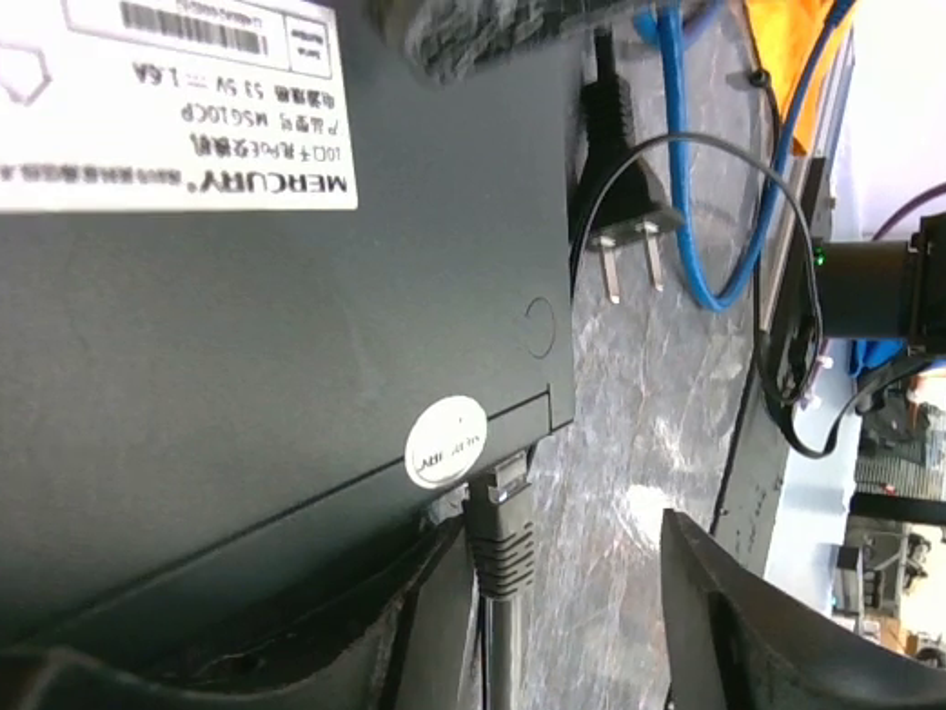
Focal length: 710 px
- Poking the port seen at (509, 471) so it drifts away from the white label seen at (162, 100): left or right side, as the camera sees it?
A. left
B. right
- A.
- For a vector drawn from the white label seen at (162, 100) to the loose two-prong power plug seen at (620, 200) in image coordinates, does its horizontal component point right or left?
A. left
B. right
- B.
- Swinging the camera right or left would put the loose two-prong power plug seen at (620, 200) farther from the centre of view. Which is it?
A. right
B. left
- B.
